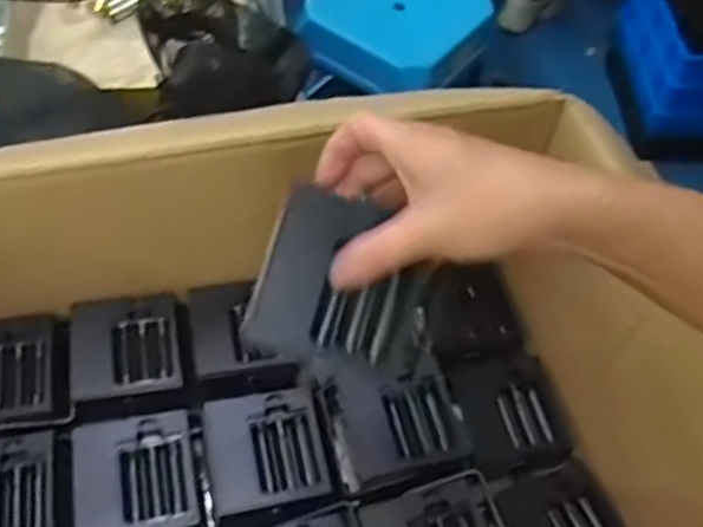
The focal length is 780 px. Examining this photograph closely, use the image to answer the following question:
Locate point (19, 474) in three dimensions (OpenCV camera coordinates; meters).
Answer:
(-0.230, 0.146, 0.532)

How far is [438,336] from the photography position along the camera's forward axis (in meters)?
0.664

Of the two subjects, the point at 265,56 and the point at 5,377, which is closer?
the point at 5,377

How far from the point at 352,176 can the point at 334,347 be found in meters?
0.094

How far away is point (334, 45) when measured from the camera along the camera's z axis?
1.390 meters

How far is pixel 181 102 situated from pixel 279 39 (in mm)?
133

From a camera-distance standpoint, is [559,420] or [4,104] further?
[4,104]

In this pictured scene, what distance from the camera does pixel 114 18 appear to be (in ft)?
3.118

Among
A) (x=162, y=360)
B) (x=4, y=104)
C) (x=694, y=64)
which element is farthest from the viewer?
(x=694, y=64)

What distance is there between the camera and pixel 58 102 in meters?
0.769

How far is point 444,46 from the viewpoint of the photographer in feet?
4.510

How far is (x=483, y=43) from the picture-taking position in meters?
1.458

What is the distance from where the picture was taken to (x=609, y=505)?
59.7 cm

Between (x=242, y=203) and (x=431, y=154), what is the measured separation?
240 mm

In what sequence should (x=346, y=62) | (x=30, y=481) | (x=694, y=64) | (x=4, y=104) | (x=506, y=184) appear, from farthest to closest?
(x=694, y=64)
(x=346, y=62)
(x=4, y=104)
(x=30, y=481)
(x=506, y=184)

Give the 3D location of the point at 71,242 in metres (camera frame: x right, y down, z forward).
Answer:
(-0.211, -0.016, 0.578)

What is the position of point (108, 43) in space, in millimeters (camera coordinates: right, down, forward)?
(-286, -259, 905)

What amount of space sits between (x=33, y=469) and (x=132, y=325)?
13.1 centimetres

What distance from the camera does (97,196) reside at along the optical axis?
546 mm

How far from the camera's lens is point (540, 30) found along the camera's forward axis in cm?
220.8

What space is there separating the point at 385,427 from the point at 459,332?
0.439 ft

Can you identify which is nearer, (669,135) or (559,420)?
(559,420)

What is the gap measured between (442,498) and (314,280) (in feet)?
0.755
